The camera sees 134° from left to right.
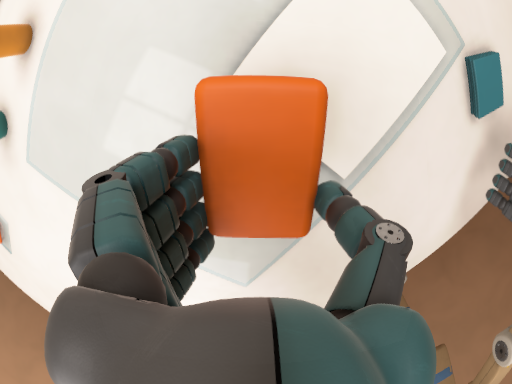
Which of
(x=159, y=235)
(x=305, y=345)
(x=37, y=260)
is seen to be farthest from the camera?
(x=37, y=260)

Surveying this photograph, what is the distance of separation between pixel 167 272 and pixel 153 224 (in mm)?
38

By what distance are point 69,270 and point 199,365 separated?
0.651 m

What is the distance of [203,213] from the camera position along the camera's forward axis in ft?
0.557

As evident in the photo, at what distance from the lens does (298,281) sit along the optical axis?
0.405m

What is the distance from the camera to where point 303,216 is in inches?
6.58

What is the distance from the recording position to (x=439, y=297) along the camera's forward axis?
1.234 metres

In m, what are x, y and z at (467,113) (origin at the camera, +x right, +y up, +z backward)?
(0.354, 0.131, -0.226)

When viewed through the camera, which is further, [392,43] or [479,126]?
[479,126]

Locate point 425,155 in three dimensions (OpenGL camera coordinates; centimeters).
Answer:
(26.6, 5.7, -26.8)

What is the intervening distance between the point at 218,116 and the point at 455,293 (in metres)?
2.149

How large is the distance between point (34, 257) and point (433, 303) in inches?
96.37

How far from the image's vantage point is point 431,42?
17.1cm

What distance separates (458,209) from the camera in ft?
1.086

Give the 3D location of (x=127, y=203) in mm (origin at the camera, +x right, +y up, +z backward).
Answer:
(-46, -4, -69)

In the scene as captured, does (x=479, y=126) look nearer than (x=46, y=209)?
Yes

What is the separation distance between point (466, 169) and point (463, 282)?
5.803ft

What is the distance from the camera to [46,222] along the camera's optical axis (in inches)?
12.67

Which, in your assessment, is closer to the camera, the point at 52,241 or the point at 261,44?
the point at 261,44

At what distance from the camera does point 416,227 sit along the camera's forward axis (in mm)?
346

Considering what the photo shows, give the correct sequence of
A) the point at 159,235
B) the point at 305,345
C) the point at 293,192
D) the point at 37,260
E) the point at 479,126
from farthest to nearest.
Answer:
1. the point at 37,260
2. the point at 479,126
3. the point at 293,192
4. the point at 159,235
5. the point at 305,345

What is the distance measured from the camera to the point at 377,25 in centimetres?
17.1

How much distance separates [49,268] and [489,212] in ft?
9.579
